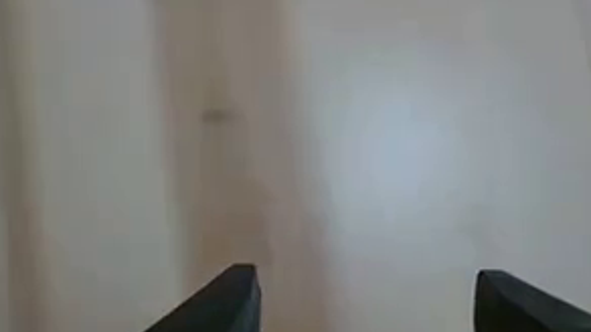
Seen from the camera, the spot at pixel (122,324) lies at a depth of 16.9 cm.
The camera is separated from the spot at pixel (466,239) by 18.7 cm.
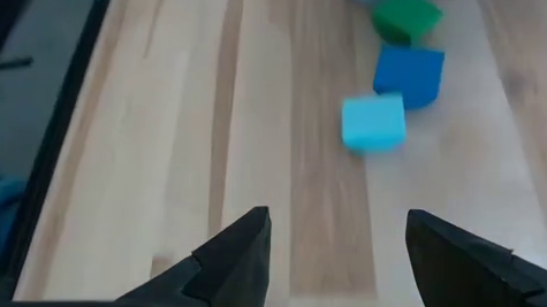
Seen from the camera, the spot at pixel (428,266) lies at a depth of 8.6 cm.
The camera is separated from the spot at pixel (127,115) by 29.9 cm.
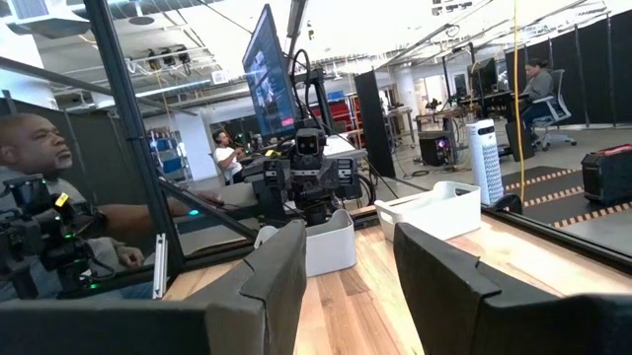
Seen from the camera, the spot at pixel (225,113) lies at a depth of 456.2 cm.
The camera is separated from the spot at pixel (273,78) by 113.1 cm.
